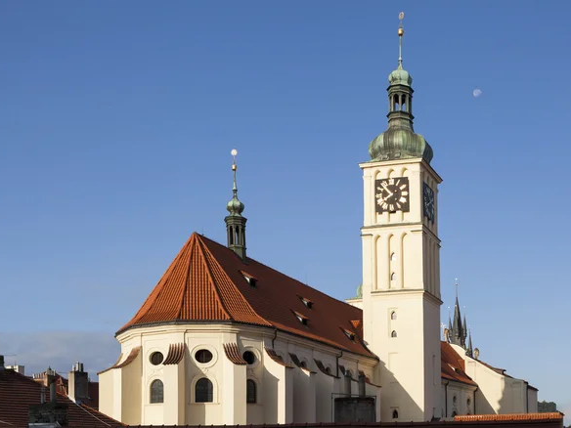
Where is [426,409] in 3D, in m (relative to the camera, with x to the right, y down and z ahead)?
(9.41, 13.06, 71.45)

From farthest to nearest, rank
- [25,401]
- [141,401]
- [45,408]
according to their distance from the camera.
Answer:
1. [141,401]
2. [25,401]
3. [45,408]

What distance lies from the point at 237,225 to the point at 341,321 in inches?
470

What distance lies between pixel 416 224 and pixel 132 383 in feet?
82.8

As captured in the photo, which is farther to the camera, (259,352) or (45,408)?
(259,352)

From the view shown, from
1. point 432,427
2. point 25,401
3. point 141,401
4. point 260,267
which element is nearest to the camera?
point 432,427

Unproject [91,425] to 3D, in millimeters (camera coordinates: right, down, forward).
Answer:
(-6240, 6806, 34463)

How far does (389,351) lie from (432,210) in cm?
1075

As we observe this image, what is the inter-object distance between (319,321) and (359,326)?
8.60 meters

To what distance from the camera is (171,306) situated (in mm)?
55838

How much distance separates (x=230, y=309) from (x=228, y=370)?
3.82 m

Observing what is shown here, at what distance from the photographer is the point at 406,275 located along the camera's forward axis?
72.3 m

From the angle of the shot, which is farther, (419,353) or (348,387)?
(419,353)

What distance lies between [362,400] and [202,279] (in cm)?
2541

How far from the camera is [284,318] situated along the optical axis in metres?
61.3

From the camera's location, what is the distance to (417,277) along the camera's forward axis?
7176 cm

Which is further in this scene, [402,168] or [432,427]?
[402,168]

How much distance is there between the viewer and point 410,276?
72.1m

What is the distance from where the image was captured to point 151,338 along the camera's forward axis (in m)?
55.1

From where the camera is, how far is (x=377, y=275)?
239 feet

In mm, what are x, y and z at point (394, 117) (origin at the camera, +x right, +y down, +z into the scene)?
(7601, -6714, 74757)

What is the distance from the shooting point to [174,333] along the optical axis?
5453 centimetres

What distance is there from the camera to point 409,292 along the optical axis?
7163 cm
